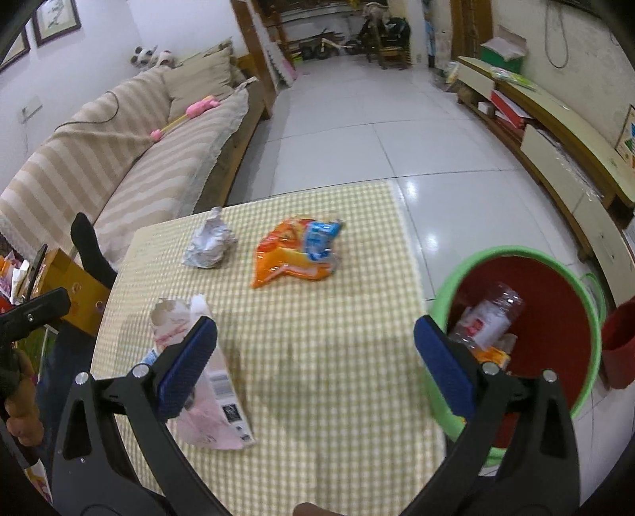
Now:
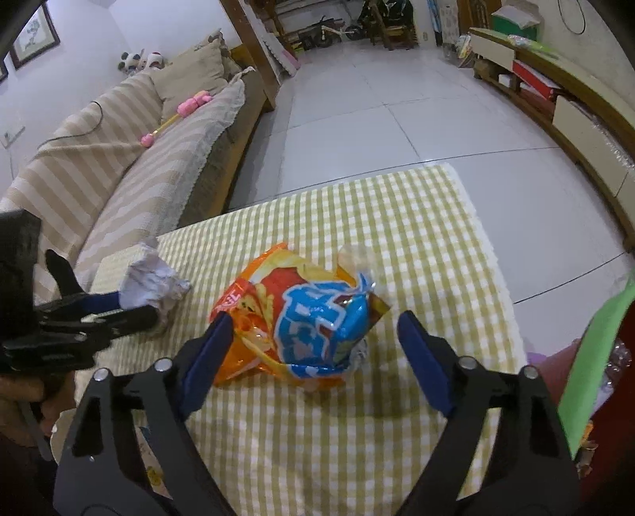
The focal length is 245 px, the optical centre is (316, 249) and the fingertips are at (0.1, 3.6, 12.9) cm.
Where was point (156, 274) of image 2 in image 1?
[219, 228]
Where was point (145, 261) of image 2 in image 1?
[213, 220]
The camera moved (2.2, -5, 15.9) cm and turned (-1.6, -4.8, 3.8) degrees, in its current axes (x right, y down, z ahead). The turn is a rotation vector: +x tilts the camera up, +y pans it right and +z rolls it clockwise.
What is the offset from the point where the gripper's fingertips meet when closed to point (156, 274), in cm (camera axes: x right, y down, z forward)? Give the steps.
Same point in image 1: (219, 228)
Lens distortion: too large to triangulate
Depth by eye ~ 16.3 cm
Right of the camera ~ -12.6 cm
Down from the camera ~ 2.0 cm
From the fingertips = (right, down, depth) - fingertips = (-12.6, 2.0, 16.3) - (0.1, 3.6, 12.9) = (-12.7, -1.6, 3.4) cm
If I closed now, would that point be between the fingertips? no
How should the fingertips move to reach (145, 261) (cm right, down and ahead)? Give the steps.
Same point in image 1: (213, 220)
Lens distortion: too large to triangulate
Depth by eye ~ 15.6 cm
Right of the camera ~ -13.2 cm
Down from the camera ~ 1.0 cm
From the fingertips = (right, down, depth) - fingertips = (-13.2, 1.0, 15.6) - (0.1, 3.6, 12.9) = (-13.3, -2.6, 2.7) cm
If I closed now, would that point be between the fingertips? no
